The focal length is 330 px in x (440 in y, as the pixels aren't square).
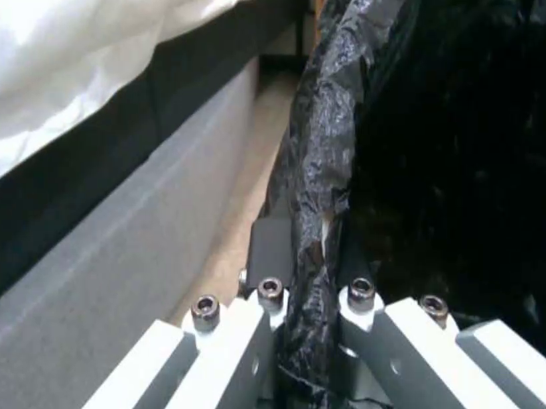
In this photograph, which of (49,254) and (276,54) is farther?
(276,54)

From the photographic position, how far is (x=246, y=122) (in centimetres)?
86.0

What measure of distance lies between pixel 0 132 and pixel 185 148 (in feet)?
0.915

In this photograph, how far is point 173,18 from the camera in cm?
40.3

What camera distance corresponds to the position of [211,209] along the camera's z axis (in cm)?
60.9

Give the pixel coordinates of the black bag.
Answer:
(466, 130)

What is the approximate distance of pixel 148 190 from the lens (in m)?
0.422

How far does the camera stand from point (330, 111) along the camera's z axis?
10.9 cm

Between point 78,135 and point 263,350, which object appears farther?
point 78,135

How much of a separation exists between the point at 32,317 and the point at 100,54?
0.631 ft

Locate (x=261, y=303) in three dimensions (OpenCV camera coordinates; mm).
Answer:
(-4, 22, 97)

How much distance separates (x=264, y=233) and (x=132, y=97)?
13.81 inches

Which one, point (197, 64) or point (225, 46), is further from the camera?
point (225, 46)

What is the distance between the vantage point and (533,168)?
182 millimetres

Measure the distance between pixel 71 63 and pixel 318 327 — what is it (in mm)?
278

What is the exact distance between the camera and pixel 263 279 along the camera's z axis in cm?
10.1

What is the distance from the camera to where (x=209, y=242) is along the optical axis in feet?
1.975

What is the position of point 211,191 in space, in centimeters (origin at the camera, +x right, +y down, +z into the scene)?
(-11.3, -1.9, 60.2)
